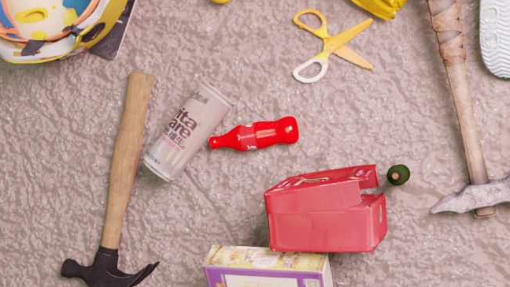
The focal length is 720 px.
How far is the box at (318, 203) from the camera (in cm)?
86.5
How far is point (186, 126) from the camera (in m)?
0.931
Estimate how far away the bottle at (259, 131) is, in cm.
95.3
